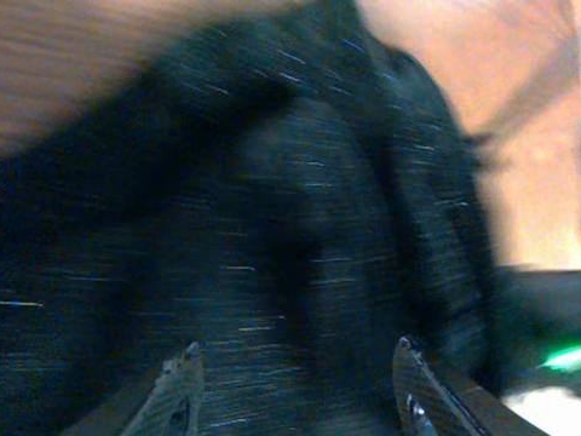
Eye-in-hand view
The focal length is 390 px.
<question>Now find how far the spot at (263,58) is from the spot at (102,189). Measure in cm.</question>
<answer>approx 14.0 cm</answer>
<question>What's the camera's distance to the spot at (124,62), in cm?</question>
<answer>22.4 cm, roughly.</answer>
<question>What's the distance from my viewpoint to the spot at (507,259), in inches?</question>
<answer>About 20.0 in.</answer>
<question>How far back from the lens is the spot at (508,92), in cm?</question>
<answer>Roughly 54.1 cm.</answer>
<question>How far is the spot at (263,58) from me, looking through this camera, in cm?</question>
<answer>The depth is 27.5 cm.</answer>
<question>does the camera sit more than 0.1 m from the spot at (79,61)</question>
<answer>yes</answer>
